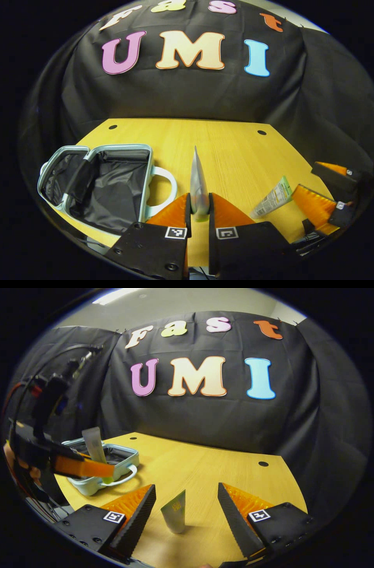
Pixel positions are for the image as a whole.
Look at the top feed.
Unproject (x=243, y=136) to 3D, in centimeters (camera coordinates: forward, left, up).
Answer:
(54.2, -26.3, 1.7)

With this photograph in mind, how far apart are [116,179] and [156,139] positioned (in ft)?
0.870

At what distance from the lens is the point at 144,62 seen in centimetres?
49.5

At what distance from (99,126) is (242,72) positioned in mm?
916

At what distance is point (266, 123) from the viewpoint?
69.6 cm

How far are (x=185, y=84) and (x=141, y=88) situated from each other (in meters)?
0.242

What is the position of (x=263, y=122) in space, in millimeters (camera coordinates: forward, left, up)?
(694, -490, 136)

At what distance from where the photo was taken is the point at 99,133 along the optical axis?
581 millimetres

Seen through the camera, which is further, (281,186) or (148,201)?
(148,201)

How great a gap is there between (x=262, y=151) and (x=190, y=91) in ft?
1.561

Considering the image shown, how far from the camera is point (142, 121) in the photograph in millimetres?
692

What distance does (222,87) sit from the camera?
0.581m

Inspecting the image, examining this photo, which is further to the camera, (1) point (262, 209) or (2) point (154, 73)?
(2) point (154, 73)

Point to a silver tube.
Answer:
(198, 182)

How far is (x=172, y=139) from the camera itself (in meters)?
0.527

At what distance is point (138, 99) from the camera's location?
641mm

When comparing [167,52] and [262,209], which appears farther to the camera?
[167,52]

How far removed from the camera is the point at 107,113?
2.286ft

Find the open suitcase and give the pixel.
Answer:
(101, 186)
